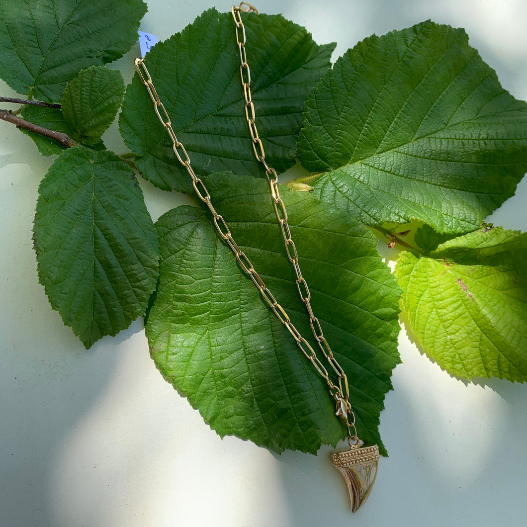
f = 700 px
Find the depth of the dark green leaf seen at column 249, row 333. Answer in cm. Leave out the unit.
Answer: 31.9
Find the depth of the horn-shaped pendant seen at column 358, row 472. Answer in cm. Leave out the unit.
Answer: 31.7
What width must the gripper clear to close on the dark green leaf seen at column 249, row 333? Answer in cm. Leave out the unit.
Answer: 11.2
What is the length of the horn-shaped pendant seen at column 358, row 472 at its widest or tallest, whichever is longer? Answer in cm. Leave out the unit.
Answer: 2.9
